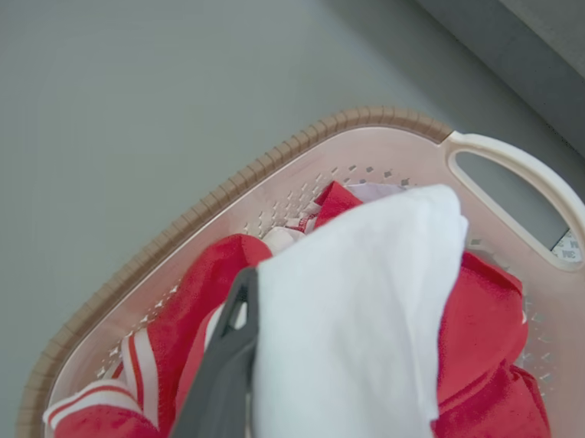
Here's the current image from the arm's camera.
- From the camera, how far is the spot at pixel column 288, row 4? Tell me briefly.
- Approximately 0.474 m.
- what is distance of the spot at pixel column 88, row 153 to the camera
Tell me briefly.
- 0.367 m.
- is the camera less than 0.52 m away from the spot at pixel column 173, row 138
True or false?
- true
